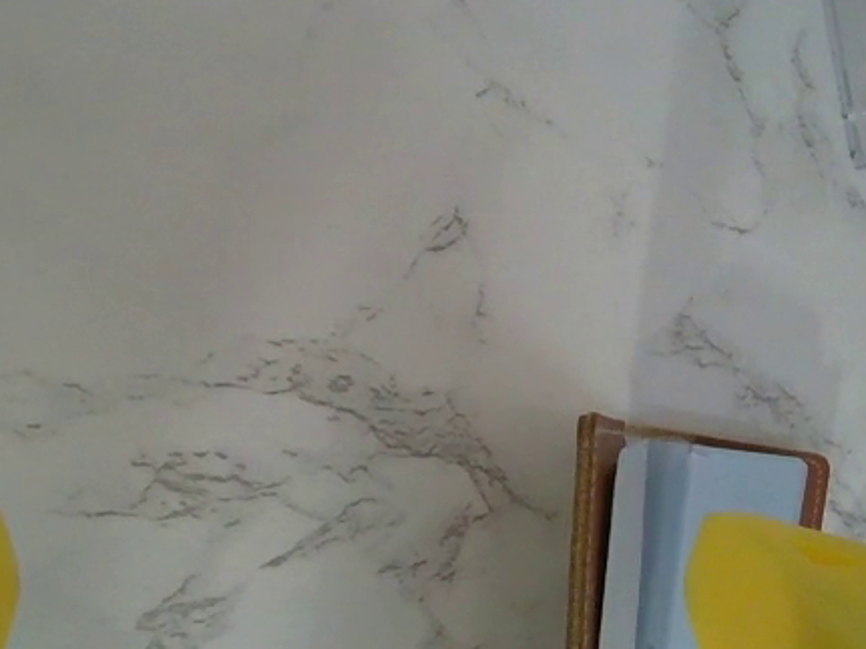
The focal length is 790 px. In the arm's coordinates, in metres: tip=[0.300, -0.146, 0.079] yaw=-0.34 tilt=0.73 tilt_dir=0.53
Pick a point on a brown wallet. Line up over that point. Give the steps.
Brown wallet: pixel (601, 437)
Where the gripper would land: (177, 464)
Error right in the image: about 0.108 m
Error up in the image: about -0.001 m
Image right, in the arm's axes = (cos(yaw), sin(yaw)) = (cos(-0.34), sin(-0.34)) = (0.943, -0.333)
Image up, in the arm's axes = (-sin(yaw), cos(yaw)) = (0.333, 0.943)
Move = error right * image right + error up * image up = 0.108 * (0.943, -0.333) + (-0.001) * (0.333, 0.943) = (0.102, -0.037) m
New position = tip + move = (0.300, -0.146) + (0.102, -0.037) = (0.402, -0.183) m
Length of the move = sqrt(0.102^2 + (-0.037)^2) = 0.109 m
Lined up to begin with (within 0.02 m)? 0.109 >= 0.02, so no
